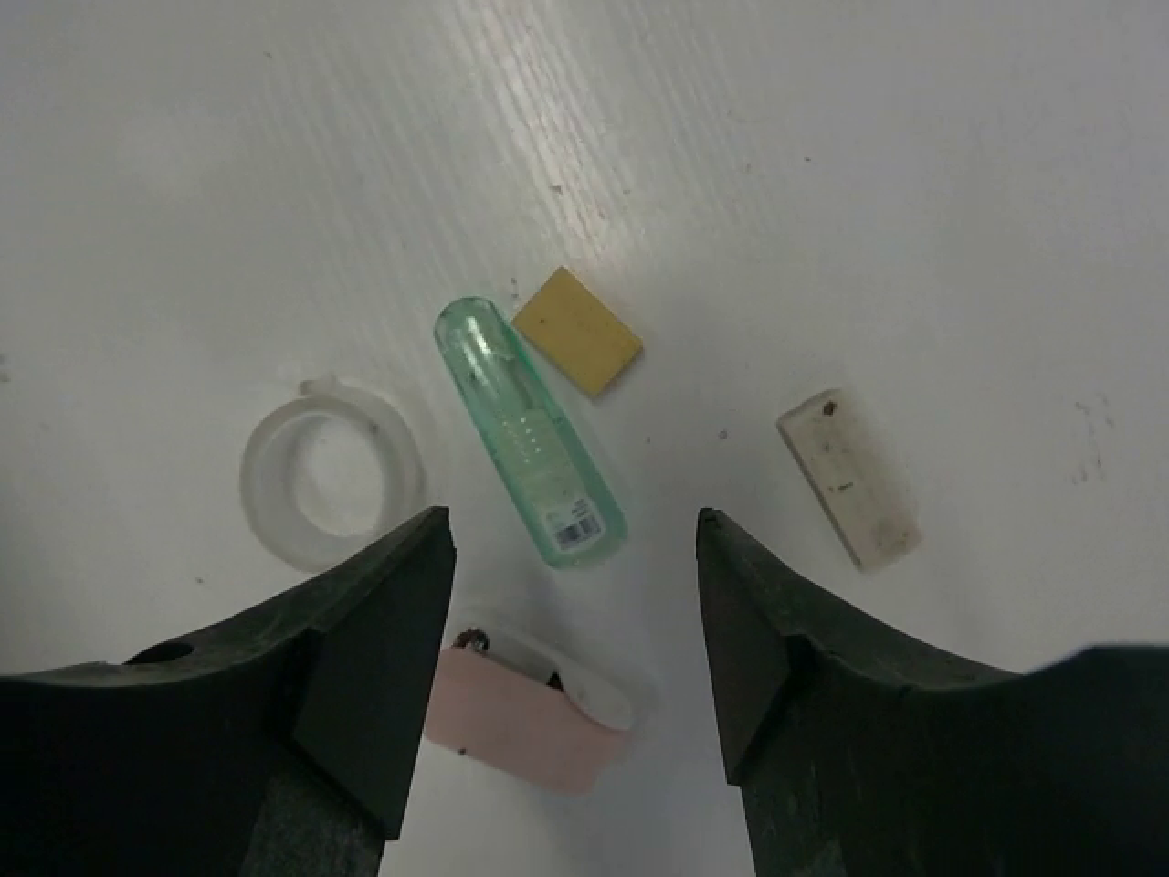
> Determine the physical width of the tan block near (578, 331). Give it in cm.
2.2 cm
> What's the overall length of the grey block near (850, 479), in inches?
2.2 in
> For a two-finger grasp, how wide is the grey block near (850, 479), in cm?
2.2 cm
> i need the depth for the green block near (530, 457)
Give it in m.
0.213 m
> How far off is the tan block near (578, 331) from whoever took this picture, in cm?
20.4 cm
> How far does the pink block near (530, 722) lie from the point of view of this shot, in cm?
19.9 cm
